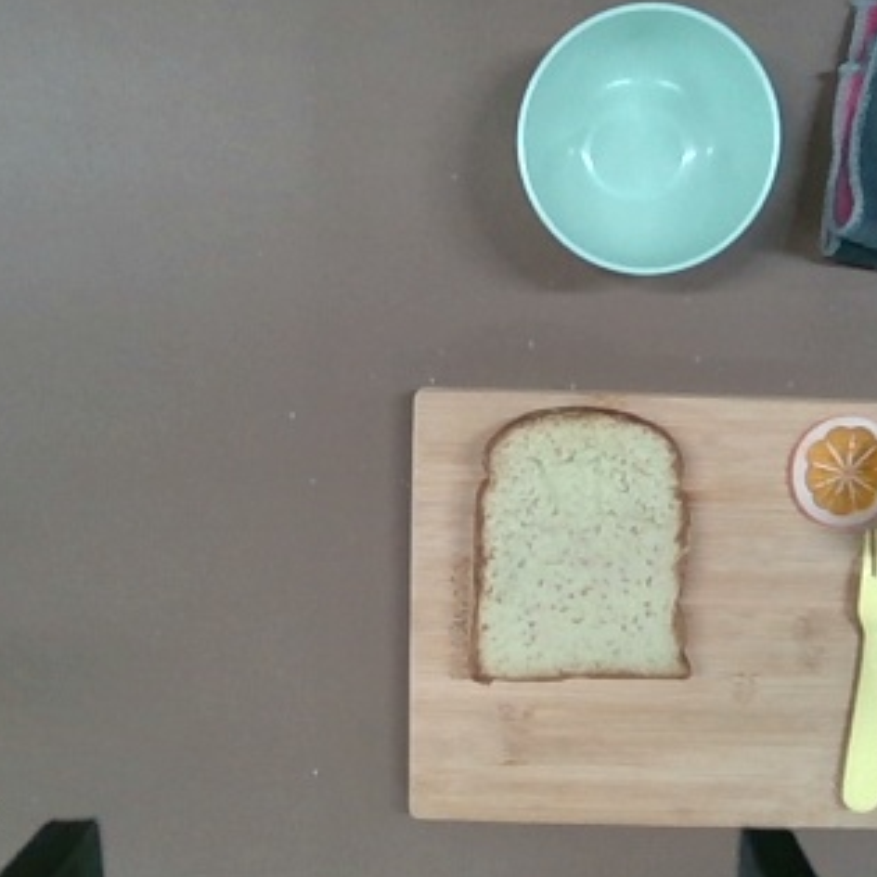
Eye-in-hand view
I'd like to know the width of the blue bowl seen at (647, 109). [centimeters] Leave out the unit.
12.0

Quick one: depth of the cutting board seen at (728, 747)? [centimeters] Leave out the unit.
58.7

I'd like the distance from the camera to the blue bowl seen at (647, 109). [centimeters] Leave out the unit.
52.3

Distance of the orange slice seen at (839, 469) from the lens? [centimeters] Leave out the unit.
55.2

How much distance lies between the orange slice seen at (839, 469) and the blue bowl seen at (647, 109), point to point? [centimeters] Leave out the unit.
20.5

